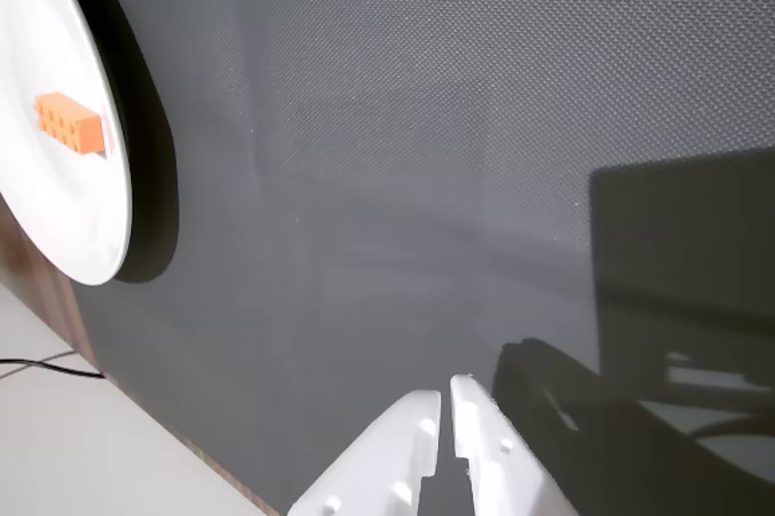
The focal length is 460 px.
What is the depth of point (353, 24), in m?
0.119
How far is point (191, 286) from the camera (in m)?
0.223
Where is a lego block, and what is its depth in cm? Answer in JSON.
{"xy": [70, 123], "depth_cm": 20.9}
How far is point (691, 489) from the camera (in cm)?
10.7
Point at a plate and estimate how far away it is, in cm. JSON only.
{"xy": [54, 221], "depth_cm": 28.3}
